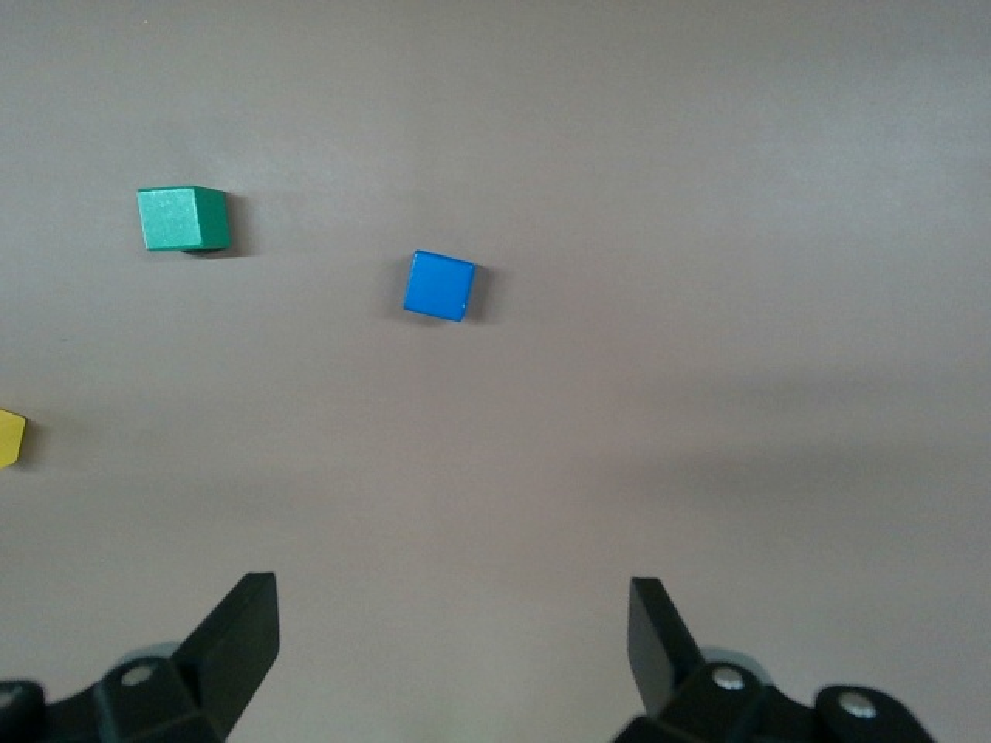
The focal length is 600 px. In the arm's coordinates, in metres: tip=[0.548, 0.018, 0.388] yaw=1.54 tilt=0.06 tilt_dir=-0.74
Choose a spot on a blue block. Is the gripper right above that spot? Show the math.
Blue block: at (438, 287)
Spot straight below the gripper: (501, 369)
Offset right in the picture ≈ -0.045 m
Offset up in the picture ≈ 0.076 m
Picture right, in the arm's axes = (cos(yaw), sin(yaw)) = (cos(1.54), sin(1.54)) = (0.031, 1.000)
Picture up, in the arm's axes = (-sin(yaw), cos(yaw)) = (-1.000, 0.031)
Move = offset right × picture right + offset up × picture up = -0.045 × (0.031, 1.000) + 0.076 × (-1.000, 0.031) = (-0.077, -0.043) m
Target = tip + move = (0.548, 0.018) + (-0.077, -0.043) = (0.471, -0.025) m
Length of the move = √((-0.077)² + (-0.043)²) = 0.088 m
Lined up (within 0.02 m)? 0.088 ≥ 0.02, so no
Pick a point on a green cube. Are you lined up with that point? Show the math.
Green cube: at (183, 217)
Spot straight below the gripper: (501, 369)
Offset right in the picture ≈ -0.257 m
Offset up in the picture ≈ 0.134 m
Picture right, in the arm's axes = (cos(yaw), sin(yaw)) = (cos(1.54), sin(1.54)) = (0.031, 1.000)
Picture up, in the arm's axes = (-sin(yaw), cos(yaw)) = (-1.000, 0.031)
Move = offset right × picture right + offset up × picture up = -0.257 × (0.031, 1.000) + 0.134 × (-1.000, 0.031) = (-0.142, -0.253) m
Target = tip + move = (0.548, 0.018) + (-0.142, -0.253) = (0.406, -0.235) m
Length of the move = √((-0.142)² + (-0.253)²) = 0.290 m
Lined up (within 0.02 m)? 0.290 ≥ 0.02, so no
